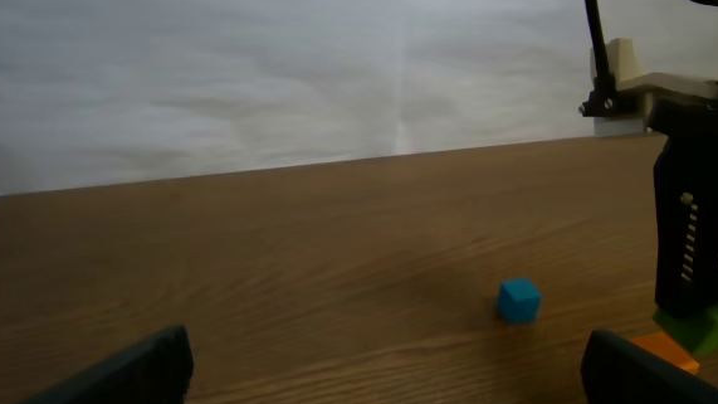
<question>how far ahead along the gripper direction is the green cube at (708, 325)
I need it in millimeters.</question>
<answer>86 millimeters in the pointing direction.</answer>
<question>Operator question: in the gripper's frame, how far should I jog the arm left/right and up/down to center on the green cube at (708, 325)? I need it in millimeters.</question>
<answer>Go 150 millimeters to the right and 63 millimeters down.</answer>
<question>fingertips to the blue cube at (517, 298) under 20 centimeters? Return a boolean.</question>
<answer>False</answer>
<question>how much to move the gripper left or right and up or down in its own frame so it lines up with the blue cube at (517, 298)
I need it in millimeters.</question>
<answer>The in-plane displacement from the gripper axis to the blue cube at (517, 298) amounts to 102 millimeters to the right and 153 millimeters down.</answer>
